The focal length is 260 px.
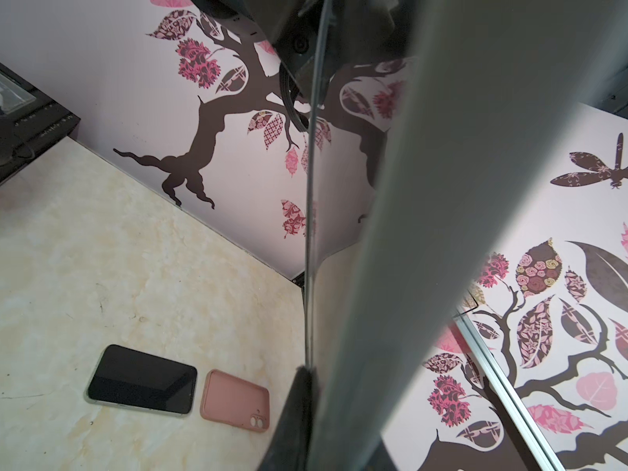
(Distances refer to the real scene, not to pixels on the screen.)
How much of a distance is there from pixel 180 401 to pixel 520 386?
60.1 centimetres

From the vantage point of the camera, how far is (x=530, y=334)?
512 mm

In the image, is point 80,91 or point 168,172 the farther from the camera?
point 168,172

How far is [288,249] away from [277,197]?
0.202 m

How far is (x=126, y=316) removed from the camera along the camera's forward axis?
44.9cm

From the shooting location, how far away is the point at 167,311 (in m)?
0.508

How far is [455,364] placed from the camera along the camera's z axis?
579 millimetres

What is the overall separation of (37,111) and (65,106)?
0.063 metres

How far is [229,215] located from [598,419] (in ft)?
2.843

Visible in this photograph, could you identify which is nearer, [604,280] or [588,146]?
[604,280]

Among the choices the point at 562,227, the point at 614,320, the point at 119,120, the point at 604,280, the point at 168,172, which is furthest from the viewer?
the point at 168,172

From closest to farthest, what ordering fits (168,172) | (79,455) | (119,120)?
(79,455) < (119,120) < (168,172)

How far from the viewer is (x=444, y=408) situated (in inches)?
21.93

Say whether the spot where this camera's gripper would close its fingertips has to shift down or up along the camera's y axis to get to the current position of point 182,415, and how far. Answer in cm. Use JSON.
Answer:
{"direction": "down", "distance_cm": 21.8}

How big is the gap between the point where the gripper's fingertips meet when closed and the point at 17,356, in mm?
429

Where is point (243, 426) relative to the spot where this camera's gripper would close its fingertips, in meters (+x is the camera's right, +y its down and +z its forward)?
(-0.130, 0.280, 0.409)

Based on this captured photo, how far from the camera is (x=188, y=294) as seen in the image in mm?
565

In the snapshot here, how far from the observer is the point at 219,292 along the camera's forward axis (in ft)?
2.081

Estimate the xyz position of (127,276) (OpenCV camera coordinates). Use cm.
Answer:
(-32.6, 6.6, 48.4)

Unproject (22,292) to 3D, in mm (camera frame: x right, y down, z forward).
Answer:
(-377, 68, 365)

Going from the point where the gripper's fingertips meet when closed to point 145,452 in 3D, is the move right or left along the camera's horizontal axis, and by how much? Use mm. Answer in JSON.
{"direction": "left", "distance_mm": 228}

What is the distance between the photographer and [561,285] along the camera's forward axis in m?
0.512

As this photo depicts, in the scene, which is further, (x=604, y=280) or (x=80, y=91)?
(x=80, y=91)

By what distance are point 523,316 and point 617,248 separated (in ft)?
0.676

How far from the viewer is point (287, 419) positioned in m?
0.070

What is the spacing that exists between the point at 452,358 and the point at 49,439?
66.4 centimetres

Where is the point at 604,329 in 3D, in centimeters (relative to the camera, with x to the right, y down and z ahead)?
(51.2, 15.5, 44.7)
